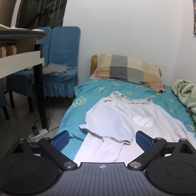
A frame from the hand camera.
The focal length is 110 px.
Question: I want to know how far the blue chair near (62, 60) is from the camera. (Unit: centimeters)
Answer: 128.4 cm.

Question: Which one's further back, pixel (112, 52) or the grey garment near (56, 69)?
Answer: Pixel (112, 52).

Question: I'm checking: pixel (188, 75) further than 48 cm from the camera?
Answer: Yes.

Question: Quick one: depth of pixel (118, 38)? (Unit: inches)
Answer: 46.5 in.

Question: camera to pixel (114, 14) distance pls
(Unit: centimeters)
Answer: 105.8 cm.

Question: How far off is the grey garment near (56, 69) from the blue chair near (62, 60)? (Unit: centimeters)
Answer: 30.1 cm.

